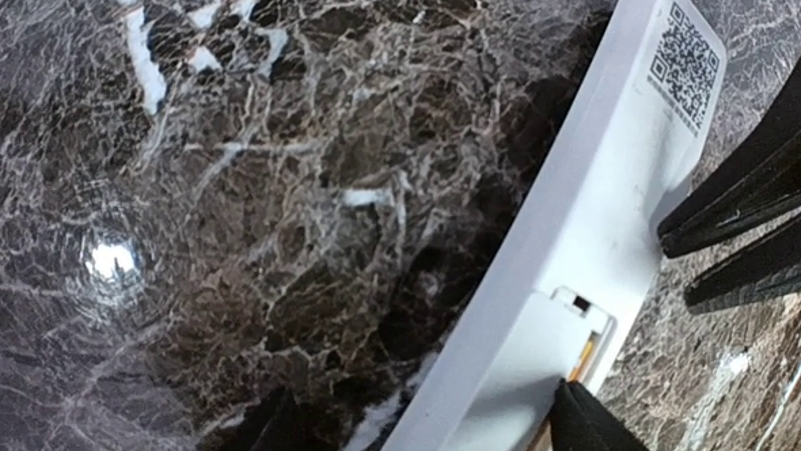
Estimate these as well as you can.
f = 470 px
Up-down offset from the TCP line to the QR label near column 683, row 68, per the wrist camera? Tell me briefly.
Approximately 0.07 m up.

What's the along-axis gap between the gripper tips and the QR label near column 683, row 68? Tell me briefly.
Approx. 0.05 m.

Please say whether the QR label near column 683, row 68 lies to the right of the robot's hand.
Yes

